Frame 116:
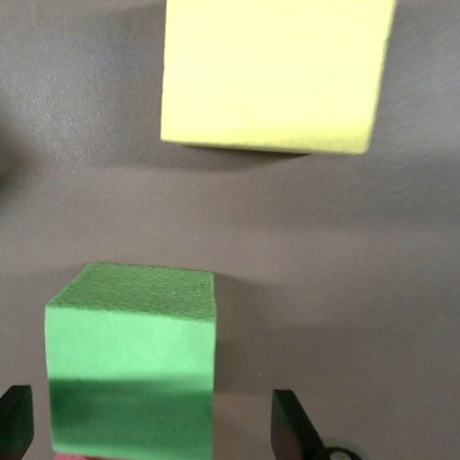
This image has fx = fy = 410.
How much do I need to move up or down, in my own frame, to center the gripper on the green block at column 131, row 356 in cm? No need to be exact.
3 up
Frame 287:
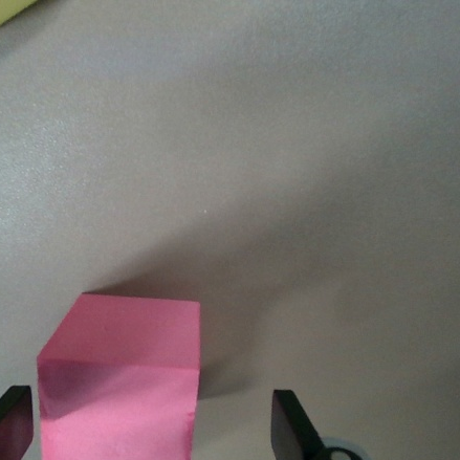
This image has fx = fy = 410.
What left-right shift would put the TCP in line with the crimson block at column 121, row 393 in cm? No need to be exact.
1 left
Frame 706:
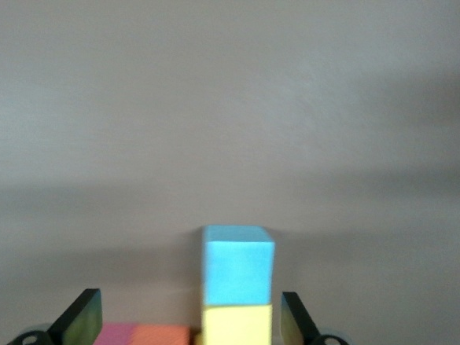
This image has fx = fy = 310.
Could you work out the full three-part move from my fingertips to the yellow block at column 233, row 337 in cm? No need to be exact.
3 right; 9 down; 11 forward
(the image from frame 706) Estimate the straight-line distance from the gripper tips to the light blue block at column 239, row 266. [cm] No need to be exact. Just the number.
11
